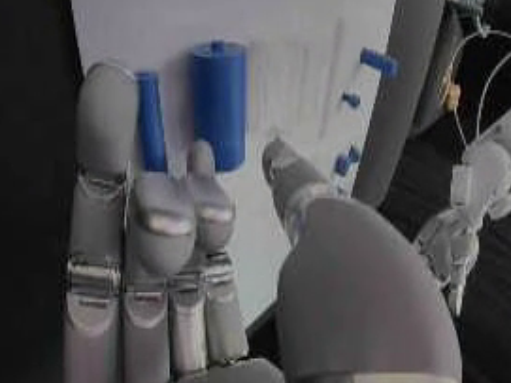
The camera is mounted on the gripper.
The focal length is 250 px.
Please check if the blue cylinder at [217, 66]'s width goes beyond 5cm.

no

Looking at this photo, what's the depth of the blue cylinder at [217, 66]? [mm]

I'd estimate 120mm.

